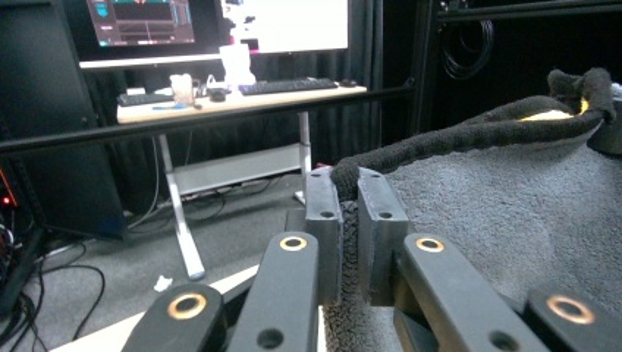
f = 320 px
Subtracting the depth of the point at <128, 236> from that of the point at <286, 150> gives 0.387 meters.
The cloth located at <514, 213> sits 0.144 meters from the camera.
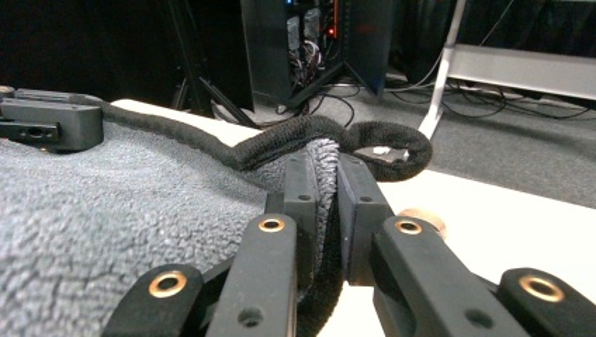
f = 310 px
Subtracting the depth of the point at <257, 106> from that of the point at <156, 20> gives -0.532 meters.
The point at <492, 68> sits 1.270 meters from the camera.
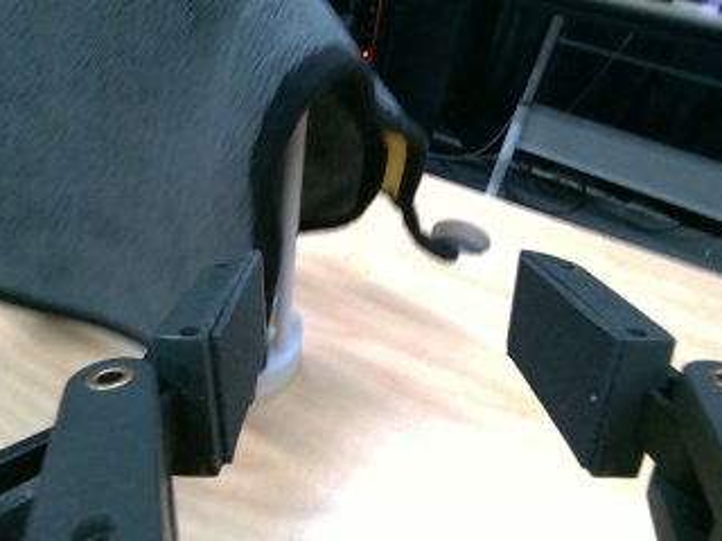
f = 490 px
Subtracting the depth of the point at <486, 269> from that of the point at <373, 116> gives -0.202 meters.
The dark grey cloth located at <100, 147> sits 0.187 meters from the camera.
